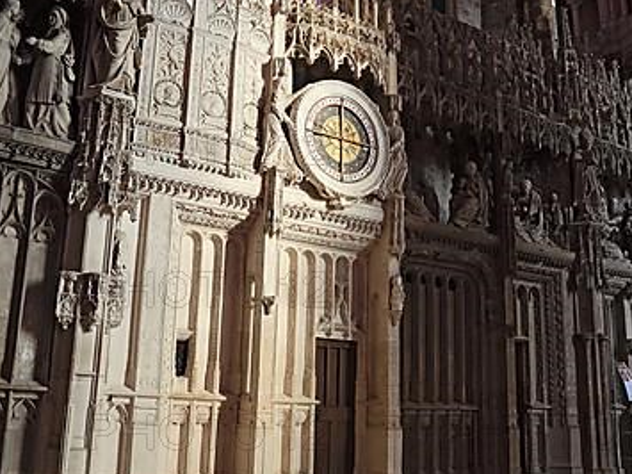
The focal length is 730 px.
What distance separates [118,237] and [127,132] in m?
1.29

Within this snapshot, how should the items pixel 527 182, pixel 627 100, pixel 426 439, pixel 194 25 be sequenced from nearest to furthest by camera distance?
pixel 194 25
pixel 426 439
pixel 527 182
pixel 627 100

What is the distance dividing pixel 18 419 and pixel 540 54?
11.6 m

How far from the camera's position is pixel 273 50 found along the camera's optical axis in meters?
10.4

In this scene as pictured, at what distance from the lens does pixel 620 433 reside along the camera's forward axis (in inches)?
582

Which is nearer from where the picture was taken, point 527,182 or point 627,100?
point 527,182

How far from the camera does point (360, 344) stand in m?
10.8

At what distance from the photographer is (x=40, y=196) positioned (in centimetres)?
839

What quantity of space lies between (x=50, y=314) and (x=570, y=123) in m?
10.9

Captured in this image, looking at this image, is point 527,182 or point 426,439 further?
point 527,182

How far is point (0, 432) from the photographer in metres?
7.75

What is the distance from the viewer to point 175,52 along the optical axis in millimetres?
9633

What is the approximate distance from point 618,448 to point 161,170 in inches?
412

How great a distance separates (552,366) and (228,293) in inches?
267

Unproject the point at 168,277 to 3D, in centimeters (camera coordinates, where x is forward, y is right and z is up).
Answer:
(907, -186, -50)

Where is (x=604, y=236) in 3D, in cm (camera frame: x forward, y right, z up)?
(1525, 582, 4)

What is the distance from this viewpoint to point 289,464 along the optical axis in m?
9.92

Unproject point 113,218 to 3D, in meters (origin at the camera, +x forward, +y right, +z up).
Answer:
(8.37, -2.38, 0.22)

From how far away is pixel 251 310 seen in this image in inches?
377

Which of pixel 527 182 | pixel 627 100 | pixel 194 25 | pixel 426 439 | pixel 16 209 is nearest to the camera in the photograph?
pixel 16 209

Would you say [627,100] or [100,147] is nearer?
[100,147]

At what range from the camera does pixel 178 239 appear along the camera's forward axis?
9324 millimetres

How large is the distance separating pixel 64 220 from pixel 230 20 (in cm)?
373
